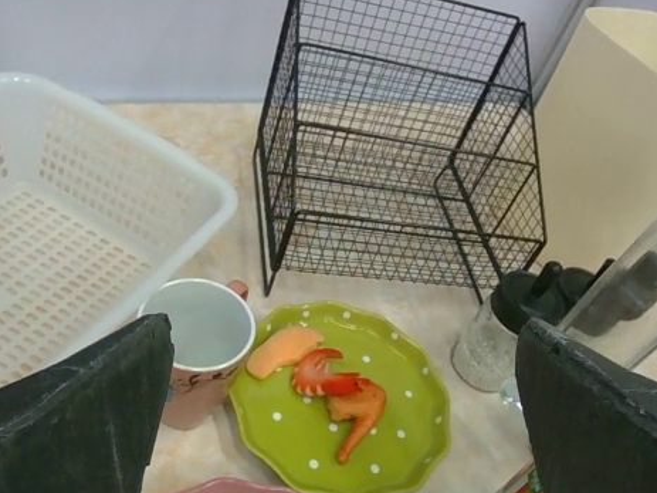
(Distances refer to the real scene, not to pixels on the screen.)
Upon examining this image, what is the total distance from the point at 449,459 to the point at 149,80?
58.2 cm

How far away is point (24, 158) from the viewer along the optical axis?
594 millimetres

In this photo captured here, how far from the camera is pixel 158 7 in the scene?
0.730 m

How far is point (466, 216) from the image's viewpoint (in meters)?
0.778

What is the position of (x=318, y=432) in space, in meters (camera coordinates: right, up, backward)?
(-0.008, -0.152, -0.500)

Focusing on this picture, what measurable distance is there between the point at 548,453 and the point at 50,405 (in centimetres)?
9.4

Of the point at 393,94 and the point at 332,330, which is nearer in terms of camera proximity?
the point at 332,330

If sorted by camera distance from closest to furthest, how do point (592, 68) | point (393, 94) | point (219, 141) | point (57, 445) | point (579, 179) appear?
1. point (57, 445)
2. point (592, 68)
3. point (579, 179)
4. point (219, 141)
5. point (393, 94)

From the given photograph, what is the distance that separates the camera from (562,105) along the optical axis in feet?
2.216

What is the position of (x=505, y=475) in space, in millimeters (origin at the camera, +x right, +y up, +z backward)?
(155, -200, -529)

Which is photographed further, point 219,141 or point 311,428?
point 219,141

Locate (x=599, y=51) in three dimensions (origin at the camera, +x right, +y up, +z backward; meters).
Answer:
(0.277, 0.199, -0.622)

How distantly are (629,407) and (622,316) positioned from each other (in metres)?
0.317

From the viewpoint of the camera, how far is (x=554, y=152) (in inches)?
27.31

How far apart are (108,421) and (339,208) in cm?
61.7

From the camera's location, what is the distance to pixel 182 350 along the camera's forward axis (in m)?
0.491

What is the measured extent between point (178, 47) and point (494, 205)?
1.454 feet

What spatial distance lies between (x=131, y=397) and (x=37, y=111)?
0.530m

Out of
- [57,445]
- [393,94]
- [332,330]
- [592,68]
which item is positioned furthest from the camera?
[393,94]

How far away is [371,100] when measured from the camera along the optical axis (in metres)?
0.935

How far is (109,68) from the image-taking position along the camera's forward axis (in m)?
0.757

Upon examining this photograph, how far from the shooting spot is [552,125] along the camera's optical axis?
69.4cm

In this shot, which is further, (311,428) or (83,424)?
(311,428)
